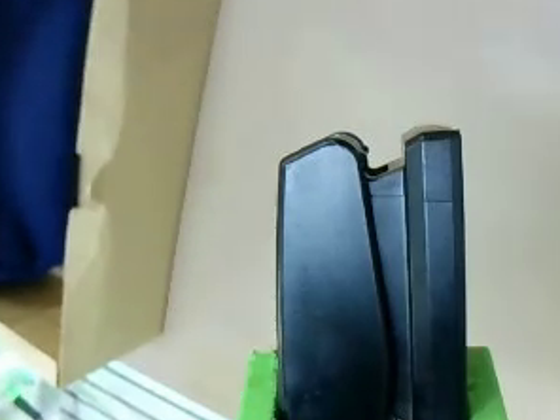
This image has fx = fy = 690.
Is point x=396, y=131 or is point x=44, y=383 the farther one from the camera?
Point x=44, y=383
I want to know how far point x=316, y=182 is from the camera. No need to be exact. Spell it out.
Twelve centimetres
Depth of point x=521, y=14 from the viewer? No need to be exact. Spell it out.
Twenty-seven centimetres
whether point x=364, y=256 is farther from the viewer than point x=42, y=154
No
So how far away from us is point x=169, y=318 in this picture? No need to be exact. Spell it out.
Forty-one centimetres
